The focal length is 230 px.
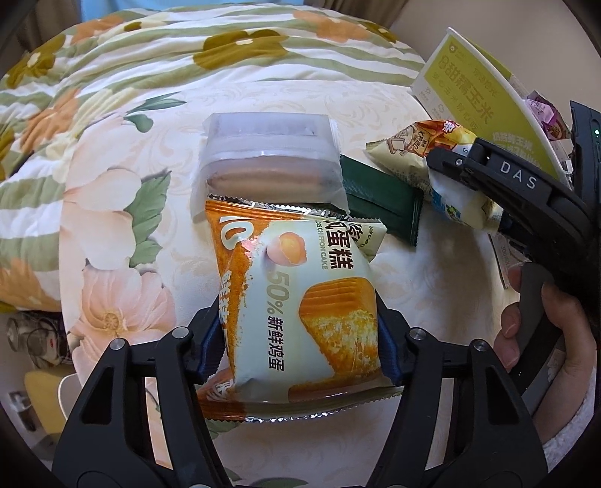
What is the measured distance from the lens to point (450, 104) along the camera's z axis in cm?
20.8

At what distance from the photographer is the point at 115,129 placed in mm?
142

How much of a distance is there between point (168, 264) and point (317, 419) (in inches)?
5.43

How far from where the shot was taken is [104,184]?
0.126 meters

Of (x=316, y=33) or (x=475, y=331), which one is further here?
(x=316, y=33)

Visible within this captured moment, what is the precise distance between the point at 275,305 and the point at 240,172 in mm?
79

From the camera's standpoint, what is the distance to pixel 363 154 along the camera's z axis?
191mm

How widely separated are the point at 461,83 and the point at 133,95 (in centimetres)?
60.9

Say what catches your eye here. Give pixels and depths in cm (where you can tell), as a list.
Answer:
- chiffon cake packet (300,297): 8.2 cm
- round table (432,300): 16.0 cm
- clear cookie pack (268,165)

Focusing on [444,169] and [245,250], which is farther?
[444,169]

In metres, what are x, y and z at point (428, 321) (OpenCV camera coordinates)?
(0.101, 0.072, 0.153)

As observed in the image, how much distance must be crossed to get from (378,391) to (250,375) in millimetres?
56

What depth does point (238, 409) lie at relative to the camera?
0.237ft

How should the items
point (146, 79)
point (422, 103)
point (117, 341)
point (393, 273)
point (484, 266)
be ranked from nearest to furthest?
point (117, 341) → point (393, 273) → point (484, 266) → point (422, 103) → point (146, 79)

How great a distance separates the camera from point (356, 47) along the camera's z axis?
0.613 metres

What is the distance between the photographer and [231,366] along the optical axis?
0.070m

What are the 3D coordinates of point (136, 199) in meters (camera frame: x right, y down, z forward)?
(-0.114, -0.022, 0.131)

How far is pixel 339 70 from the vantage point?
0.522 m
